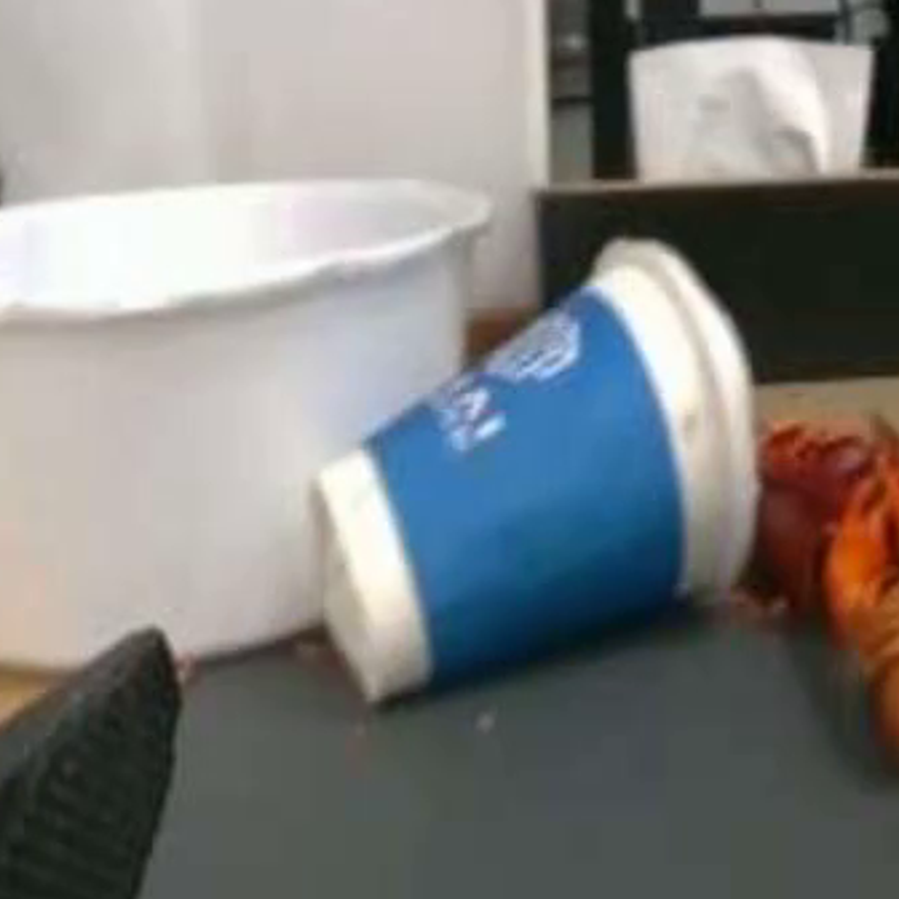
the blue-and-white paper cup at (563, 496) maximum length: 12.9cm
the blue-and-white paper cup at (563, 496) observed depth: 37.3cm
